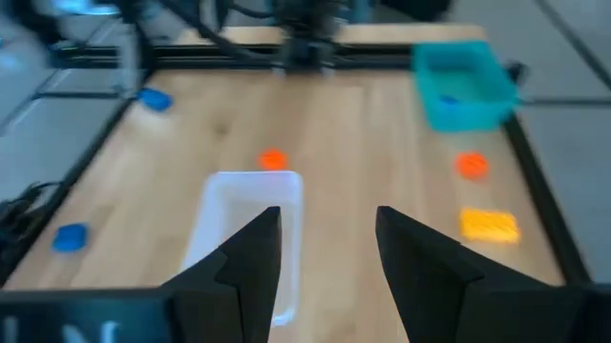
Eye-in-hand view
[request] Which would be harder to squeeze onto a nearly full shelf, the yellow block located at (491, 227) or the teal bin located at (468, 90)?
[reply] the teal bin
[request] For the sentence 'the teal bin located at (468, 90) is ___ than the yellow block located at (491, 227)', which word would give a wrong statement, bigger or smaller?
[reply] smaller
